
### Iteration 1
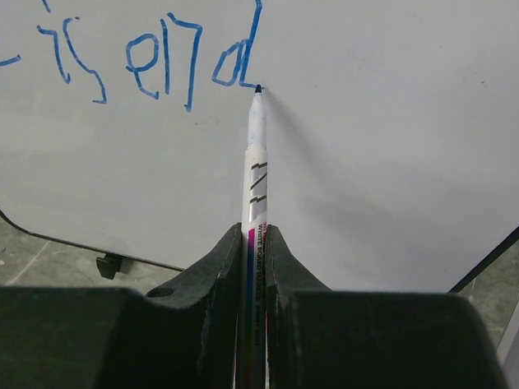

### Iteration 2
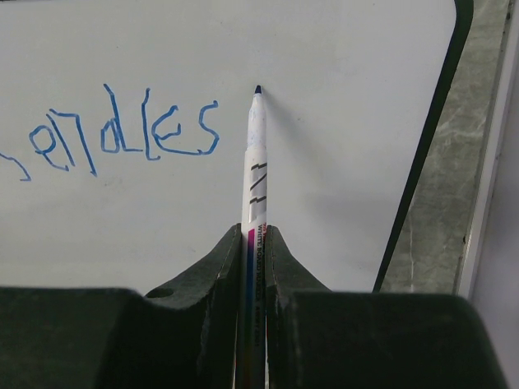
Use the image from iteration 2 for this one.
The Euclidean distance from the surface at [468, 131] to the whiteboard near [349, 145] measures 24 centimeters.
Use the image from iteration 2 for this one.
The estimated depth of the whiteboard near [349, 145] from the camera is 17 centimeters.
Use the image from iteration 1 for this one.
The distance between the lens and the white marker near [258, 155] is 14 centimeters.
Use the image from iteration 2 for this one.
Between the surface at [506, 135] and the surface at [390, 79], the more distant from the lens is the surface at [506, 135].
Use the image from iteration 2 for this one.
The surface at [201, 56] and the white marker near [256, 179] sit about 6 centimeters from each other.
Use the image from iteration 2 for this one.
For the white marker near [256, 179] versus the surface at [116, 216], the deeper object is the surface at [116, 216].
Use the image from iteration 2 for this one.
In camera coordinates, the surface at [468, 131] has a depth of 34 centimeters.
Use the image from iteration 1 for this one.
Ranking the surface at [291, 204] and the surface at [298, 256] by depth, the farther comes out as the surface at [298, 256].
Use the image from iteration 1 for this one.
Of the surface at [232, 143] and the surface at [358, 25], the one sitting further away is the surface at [232, 143].
